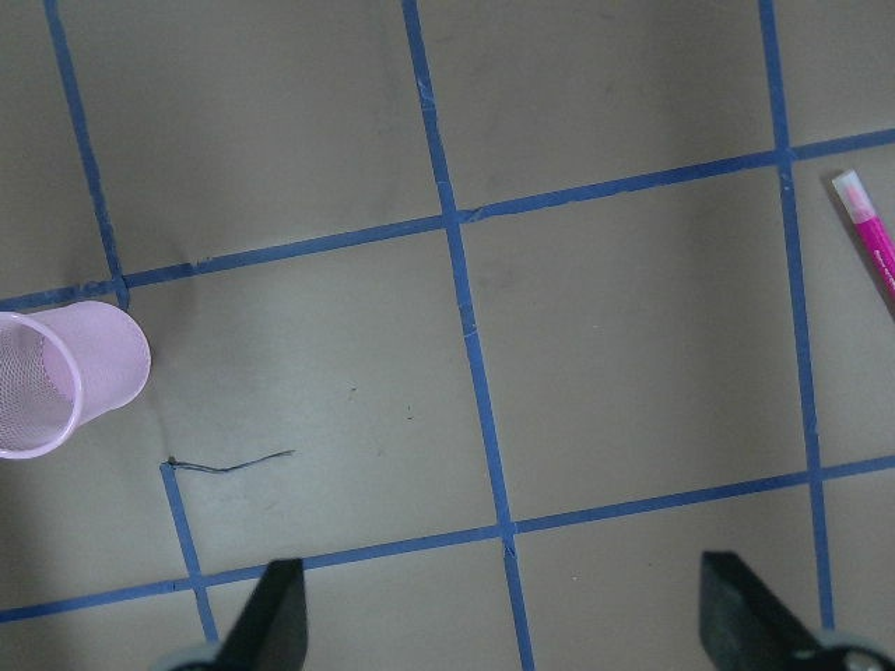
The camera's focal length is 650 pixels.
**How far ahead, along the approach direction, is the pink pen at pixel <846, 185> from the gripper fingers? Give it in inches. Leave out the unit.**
12.1

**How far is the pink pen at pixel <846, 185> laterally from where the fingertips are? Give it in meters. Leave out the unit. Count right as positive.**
+0.263

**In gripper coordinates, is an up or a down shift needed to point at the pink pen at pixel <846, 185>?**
up

